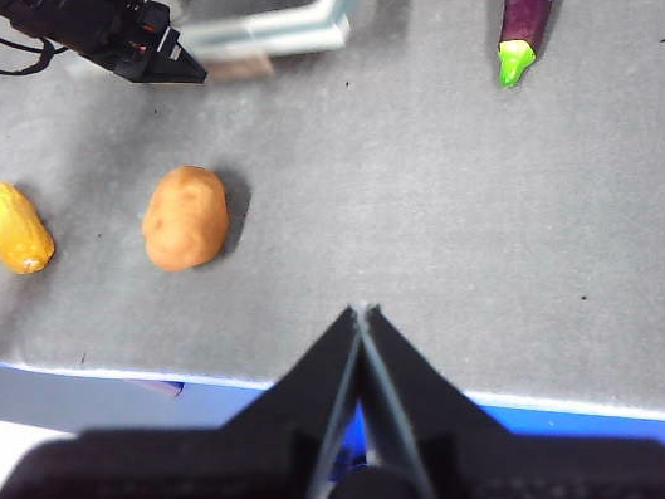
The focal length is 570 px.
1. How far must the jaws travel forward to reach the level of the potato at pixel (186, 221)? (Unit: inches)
Approximately 11.6 inches.
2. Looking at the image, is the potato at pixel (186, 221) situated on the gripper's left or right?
Left.
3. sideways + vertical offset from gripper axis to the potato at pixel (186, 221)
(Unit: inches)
5.5 inches left, 3.8 inches down.
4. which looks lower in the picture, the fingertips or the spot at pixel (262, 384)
The spot at pixel (262, 384).
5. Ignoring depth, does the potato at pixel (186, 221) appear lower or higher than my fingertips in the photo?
Higher.
